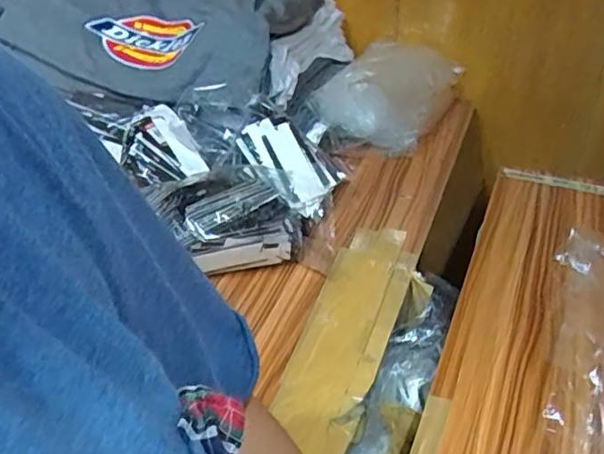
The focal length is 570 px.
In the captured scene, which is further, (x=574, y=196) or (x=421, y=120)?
(x=421, y=120)

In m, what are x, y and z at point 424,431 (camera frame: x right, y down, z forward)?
(0.126, 0.209, 0.573)

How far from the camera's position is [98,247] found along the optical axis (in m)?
0.201

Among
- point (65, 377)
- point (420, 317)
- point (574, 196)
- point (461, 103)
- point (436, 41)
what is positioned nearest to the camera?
point (65, 377)

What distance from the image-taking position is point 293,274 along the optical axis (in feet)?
2.533

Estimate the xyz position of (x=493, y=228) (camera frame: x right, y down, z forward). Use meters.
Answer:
(0.355, 0.004, 1.055)

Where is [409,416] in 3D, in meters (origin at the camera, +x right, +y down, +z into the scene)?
(0.125, 0.219, 0.650)

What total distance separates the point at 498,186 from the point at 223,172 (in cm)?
48.4

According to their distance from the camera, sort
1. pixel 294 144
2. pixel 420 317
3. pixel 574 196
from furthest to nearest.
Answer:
1. pixel 574 196
2. pixel 294 144
3. pixel 420 317

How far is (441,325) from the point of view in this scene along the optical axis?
0.773 metres

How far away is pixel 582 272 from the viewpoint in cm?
47.4

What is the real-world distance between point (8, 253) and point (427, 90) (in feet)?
3.347

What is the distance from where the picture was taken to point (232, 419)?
20.8 cm

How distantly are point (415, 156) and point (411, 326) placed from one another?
0.370m

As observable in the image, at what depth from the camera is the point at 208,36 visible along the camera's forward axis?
96.8 centimetres

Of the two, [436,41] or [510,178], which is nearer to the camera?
[510,178]

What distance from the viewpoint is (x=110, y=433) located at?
0.166 meters

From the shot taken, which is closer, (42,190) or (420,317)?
(42,190)

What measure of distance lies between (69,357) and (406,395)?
61.6cm

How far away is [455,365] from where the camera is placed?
0.634 m

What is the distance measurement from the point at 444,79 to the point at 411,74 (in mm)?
87

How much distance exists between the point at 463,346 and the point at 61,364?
56.5 centimetres

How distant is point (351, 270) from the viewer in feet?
2.566
